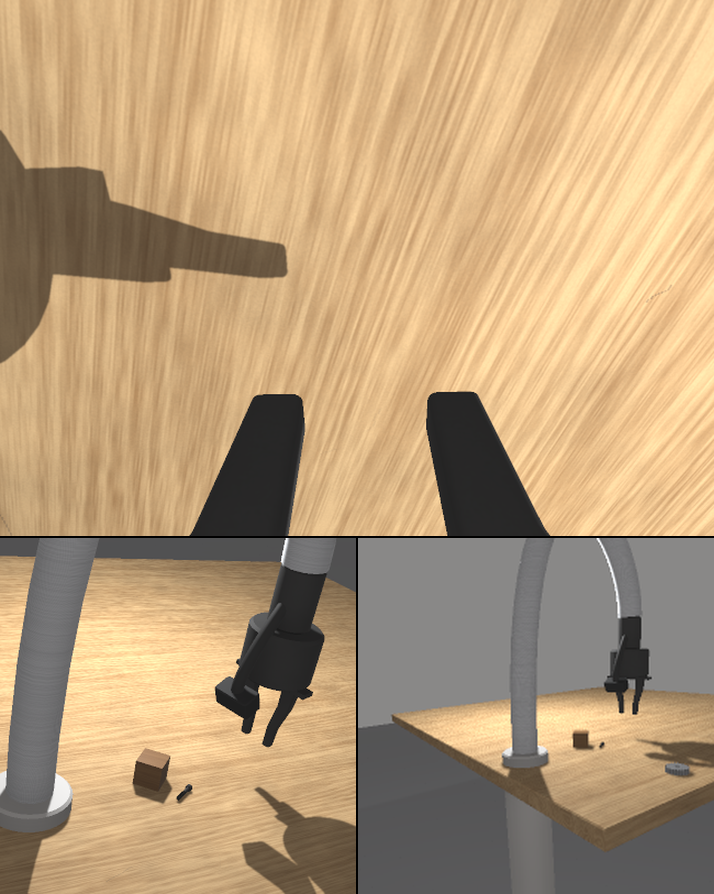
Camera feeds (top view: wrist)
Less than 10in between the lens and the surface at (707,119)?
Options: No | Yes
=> Yes
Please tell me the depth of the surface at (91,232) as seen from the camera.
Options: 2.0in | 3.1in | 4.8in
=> 4.8in
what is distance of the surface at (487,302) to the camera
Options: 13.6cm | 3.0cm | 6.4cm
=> 13.6cm
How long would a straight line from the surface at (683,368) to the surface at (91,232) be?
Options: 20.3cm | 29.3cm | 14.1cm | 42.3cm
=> 20.3cm
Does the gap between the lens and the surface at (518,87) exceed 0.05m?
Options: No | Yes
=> Yes
